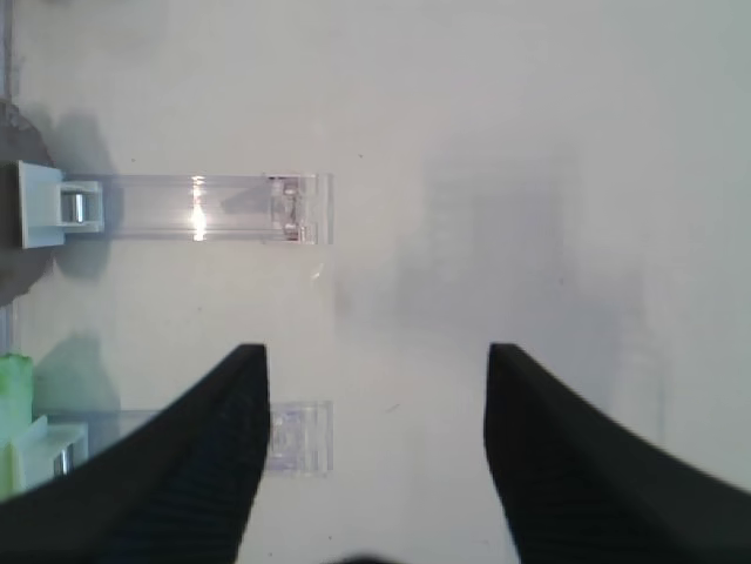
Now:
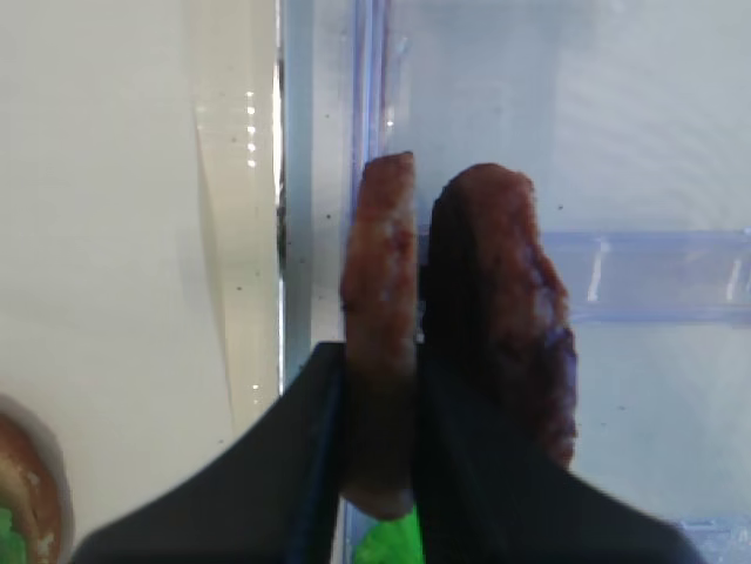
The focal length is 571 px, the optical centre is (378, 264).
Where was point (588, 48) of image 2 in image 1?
[134, 61]
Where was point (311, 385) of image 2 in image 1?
on the gripper
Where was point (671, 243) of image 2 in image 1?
[213, 185]
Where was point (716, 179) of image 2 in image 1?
[235, 142]
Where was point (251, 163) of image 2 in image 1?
out of view
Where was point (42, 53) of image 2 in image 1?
out of view
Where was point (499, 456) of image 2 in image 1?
on the gripper
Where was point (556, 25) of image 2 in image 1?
[112, 48]
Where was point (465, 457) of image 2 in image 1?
on the gripper
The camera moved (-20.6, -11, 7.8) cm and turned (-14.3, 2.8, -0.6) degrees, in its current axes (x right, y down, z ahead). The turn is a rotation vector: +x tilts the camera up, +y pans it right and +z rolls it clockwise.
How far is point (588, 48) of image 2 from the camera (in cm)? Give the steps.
Same point in image 1: (134, 61)
Lens distortion: small
With the camera's turn undone = (134, 61) rotated by (14.3, -2.8, 0.6) degrees = (67, -131)
Parallax in x = 67 - 588 = -521 px
Pixels from centre = 67 - 378 = -311 px
Depth = (focal length * move right - pixels from centre * move ahead) / parallax = (571 * (-20.6) - (-311) * 7.8) / (-521) = (-11762.6 - (-2425.8)) / (-521) = -9336.8 / (-521) = 17.9 cm
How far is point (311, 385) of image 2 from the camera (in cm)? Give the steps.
Same point in image 1: it moves with the camera, so can't triangulate
Depth ≈ 9.7 cm
